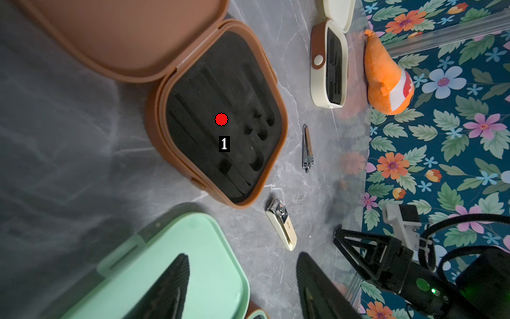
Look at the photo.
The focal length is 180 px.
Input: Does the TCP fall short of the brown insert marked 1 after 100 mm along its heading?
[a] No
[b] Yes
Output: [a]
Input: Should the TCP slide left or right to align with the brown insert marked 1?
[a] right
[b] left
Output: [b]
